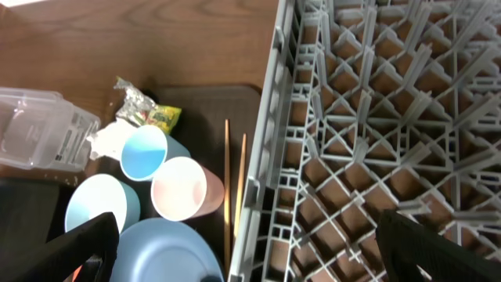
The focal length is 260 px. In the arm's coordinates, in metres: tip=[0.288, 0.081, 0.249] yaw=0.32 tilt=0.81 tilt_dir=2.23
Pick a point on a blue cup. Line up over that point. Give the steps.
Blue cup: pixel (150, 147)
Spot straight below the gripper: (313, 227)
Offset right in the picture ≈ -0.224 m
Offset up in the picture ≈ 0.111 m
Picture right, in the arm's axes = (cos(yaw), sin(yaw)) = (cos(0.32), sin(0.32)) = (0.949, 0.315)
Picture up, in the arm's axes = (-sin(yaw), cos(yaw)) = (-0.315, 0.949)
Move = offset right × picture right + offset up × picture up = -0.224 × (0.949, 0.315) + 0.111 × (-0.315, 0.949) = (-0.248, 0.035) m
New position = tip + move = (0.288, 0.081) + (-0.248, 0.035) = (0.040, 0.116) m
Length of the move = √((-0.248)² + 0.035²) = 0.250 m
Lined up to begin with (within 0.02 m)? 0.250 ≥ 0.02, so no
